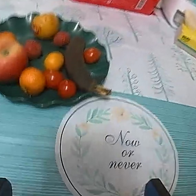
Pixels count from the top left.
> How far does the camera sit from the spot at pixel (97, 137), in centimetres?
31.4cm
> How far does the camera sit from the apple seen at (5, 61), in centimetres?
27.9cm
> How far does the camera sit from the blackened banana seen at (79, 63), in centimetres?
34.4cm
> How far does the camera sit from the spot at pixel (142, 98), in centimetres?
39.7cm
